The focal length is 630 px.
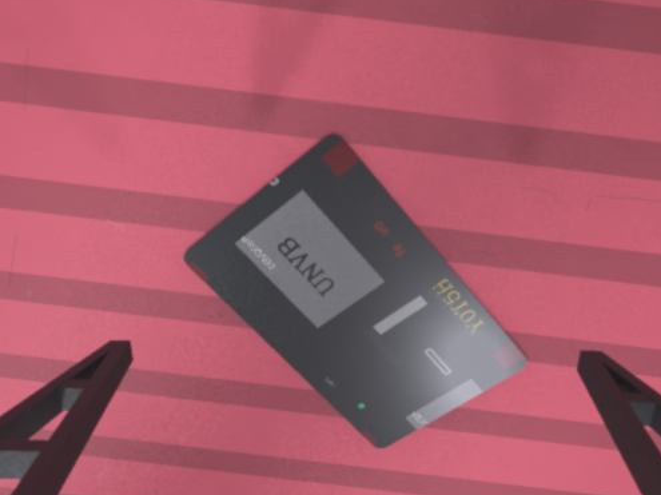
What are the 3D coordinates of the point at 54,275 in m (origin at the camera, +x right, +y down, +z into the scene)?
(-0.076, 0.008, 0.173)

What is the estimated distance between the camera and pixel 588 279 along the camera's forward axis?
0.165m

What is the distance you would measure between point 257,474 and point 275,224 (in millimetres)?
89

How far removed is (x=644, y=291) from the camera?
0.166m

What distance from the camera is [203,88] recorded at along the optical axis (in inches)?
5.88

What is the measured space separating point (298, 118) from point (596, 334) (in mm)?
99

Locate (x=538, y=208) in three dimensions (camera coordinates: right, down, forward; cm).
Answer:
(5.2, -1.0, 15.8)

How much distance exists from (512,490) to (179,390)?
0.109 meters

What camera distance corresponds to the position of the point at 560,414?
7.28 inches

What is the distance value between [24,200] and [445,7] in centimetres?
11.4

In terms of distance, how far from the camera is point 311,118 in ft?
0.495

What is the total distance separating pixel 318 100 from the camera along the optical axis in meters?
0.149

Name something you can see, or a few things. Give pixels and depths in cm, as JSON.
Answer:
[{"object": "card", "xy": [354, 296], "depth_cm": 17.0}]

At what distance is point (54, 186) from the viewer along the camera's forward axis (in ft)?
0.531

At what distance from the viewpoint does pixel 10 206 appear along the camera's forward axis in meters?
0.165
